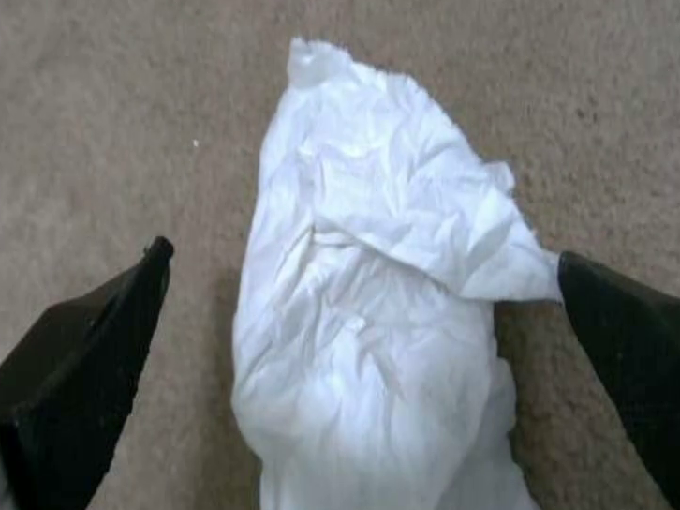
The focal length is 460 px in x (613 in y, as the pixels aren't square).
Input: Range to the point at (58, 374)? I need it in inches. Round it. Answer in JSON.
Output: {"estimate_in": 3}
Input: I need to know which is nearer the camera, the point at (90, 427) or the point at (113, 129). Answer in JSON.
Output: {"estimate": "point at (90, 427)"}
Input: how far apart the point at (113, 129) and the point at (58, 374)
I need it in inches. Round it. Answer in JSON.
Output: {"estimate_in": 4}
